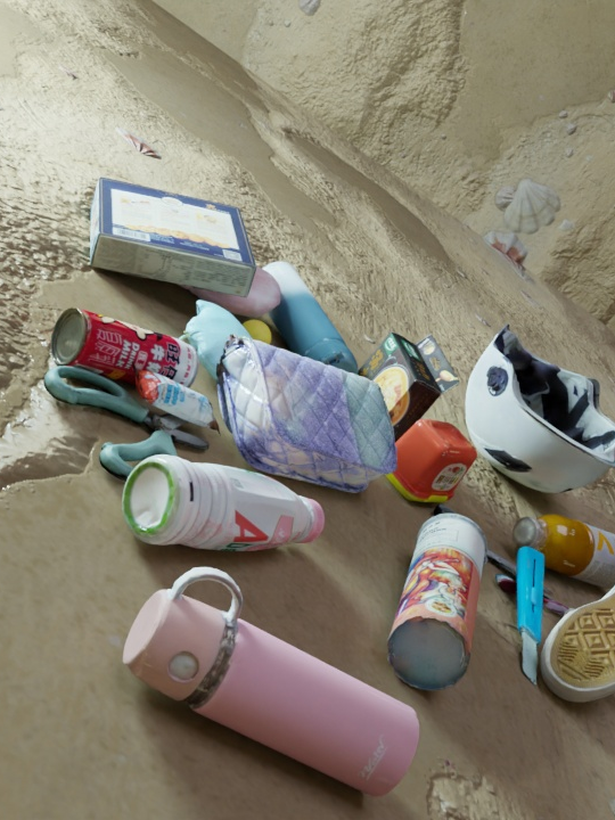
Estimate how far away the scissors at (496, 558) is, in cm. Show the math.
Opposite edges: (434, 506), (548, 601)
Real size parallel to the image plane: about 16.7 cm
Size in pixels = sqrt((548 - 434)^2 + (601 - 506)^2) = 148 px
Focal length: about 1050 px
Distance = focal length * real size / size in pixels = 1050 * 16.7 / 148 = 118.5 cm
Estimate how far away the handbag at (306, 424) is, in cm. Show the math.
Opposite edges: (217, 392), (396, 451)
Real size parallel to the image plane: about 19.1 cm
Size in pixels = sqrt((396 - 217)^2 + (451 - 392)^2) = 188 px
Distance = focal length * real size / size in pixels = 1050 * 19.1 / 188 = 106.7 cm
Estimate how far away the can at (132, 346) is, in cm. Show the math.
Opposite edges: (52, 330), (197, 373)
Real size parallel to the image plane: about 13.9 cm
Size in pixels = sqrt((197 - 52)^2 + (373 - 330)^2) = 151 px
Distance = focal length * real size / size in pixels = 1050 * 13.9 / 151 = 96.7 cm
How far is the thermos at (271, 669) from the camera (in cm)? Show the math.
Opposite edges: (145, 602), (405, 774)
Real size parallel to the image plane: about 20.4 cm
Size in pixels = sqrt((405 - 145)^2 + (774 - 602)^2) = 312 px
Distance = focal length * real size / size in pixels = 1050 * 20.4 / 312 = 68.7 cm
